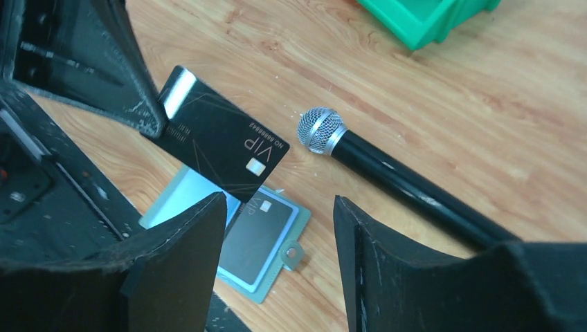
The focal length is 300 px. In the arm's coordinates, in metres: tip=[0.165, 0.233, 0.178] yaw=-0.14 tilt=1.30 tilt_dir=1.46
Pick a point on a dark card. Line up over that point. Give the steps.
Dark card: pixel (219, 141)
Spot straight below the gripper: (302, 248)
Offset right in the image ≈ -0.042 m
Offset up in the image ≈ 0.047 m
Image right, in the arm's axes = (cos(yaw), sin(yaw)) = (cos(-0.14), sin(-0.14)) = (0.990, -0.140)
Image up, in the arm's axes = (-sin(yaw), cos(yaw)) = (0.140, 0.990)
Move = offset right · image right + offset up · image up = -0.042 · (0.990, -0.140) + 0.047 · (0.140, 0.990) = (-0.035, 0.052) m
Goal = tip + move = (0.165, 0.233) + (-0.035, 0.052) = (0.130, 0.285) m
Length of the move = √((-0.035)² + 0.052²) = 0.063 m
Lined up before the move (within 0.02 m)? 0.063 ≥ 0.02, so no
